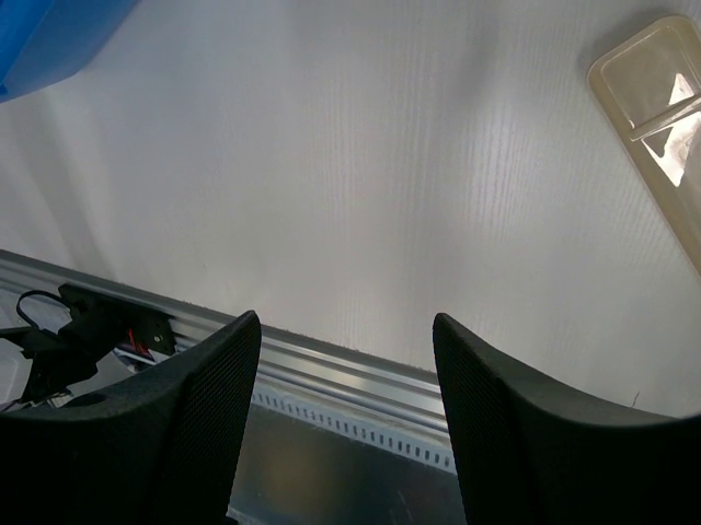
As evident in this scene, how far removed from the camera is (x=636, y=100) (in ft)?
0.766

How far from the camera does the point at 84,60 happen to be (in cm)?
37.8

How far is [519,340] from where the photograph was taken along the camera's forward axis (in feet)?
1.179

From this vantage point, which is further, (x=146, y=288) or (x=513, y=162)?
(x=146, y=288)

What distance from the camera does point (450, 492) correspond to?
1.659 ft

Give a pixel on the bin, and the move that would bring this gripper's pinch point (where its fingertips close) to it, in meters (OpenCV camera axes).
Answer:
[44, 33], offset (-0.192, -0.163, 0.119)

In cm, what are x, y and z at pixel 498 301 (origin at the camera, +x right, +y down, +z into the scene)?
(11.9, 3.2, 34.8)

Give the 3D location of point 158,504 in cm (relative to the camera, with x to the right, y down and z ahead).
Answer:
(-3.4, 4.2, 7.4)

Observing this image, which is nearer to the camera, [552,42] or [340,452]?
[552,42]

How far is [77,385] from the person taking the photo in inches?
23.61

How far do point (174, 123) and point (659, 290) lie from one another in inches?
16.10

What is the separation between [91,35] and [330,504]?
2.124 ft

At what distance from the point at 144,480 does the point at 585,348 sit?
350 millimetres

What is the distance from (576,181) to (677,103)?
0.215 ft

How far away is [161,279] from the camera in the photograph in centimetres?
51.7

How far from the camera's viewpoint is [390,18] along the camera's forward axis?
10.64 inches

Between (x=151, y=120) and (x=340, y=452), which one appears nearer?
(x=151, y=120)

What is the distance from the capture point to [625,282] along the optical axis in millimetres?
298
